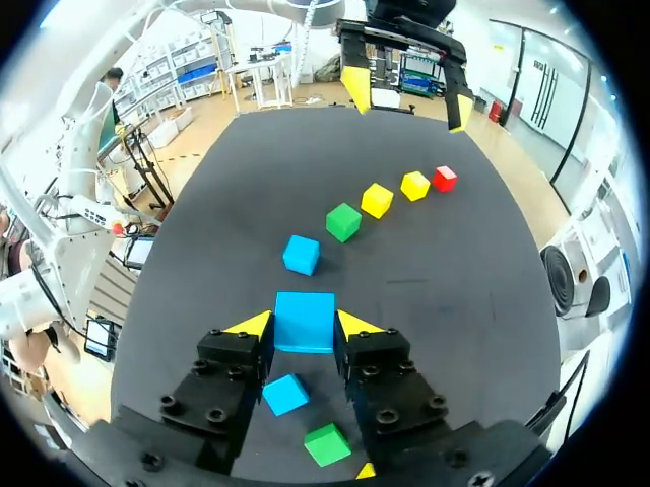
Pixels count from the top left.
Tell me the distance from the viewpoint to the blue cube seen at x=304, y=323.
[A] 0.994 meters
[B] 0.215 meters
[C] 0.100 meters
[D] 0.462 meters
[C] 0.100 meters
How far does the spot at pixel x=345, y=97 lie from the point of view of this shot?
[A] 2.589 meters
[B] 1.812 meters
[A] 2.589 meters
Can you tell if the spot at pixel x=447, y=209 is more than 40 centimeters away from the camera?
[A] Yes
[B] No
[B] No
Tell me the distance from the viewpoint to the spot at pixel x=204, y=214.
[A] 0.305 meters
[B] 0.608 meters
[A] 0.305 meters
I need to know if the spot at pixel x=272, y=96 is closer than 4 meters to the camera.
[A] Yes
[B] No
[A] Yes
